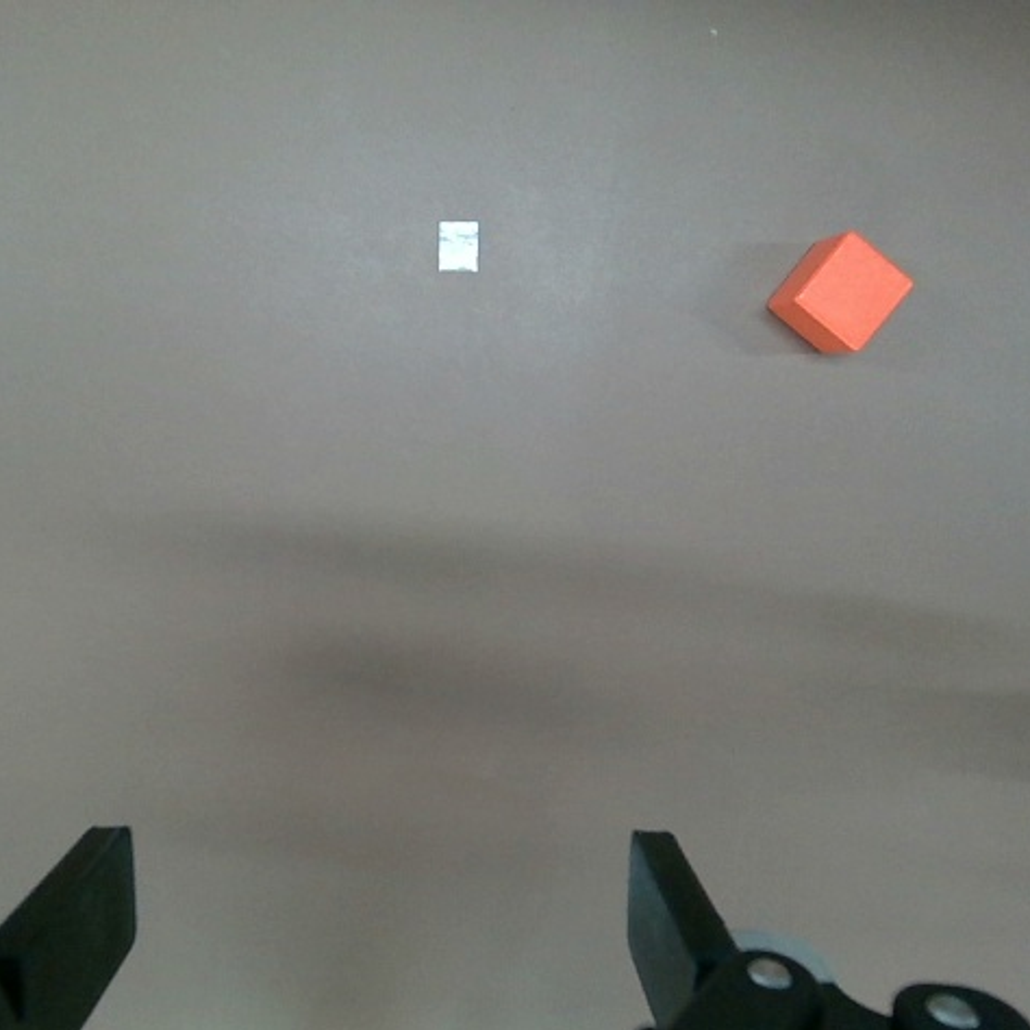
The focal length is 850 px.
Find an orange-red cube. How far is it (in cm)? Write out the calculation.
Location: (844, 287)
Edges: (801, 261), (879, 326)
Apparent size = sqrt((879 - 801)^2 + (326 - 261)^2) = 102 px
Physical size: about 5.9 cm
Distance from the camera = focal length * physical size / apparent size = 850 * 5.9 / 102 = 49.2 cm
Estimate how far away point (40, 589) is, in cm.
57.1
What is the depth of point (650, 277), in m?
0.52
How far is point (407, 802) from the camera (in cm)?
59.5
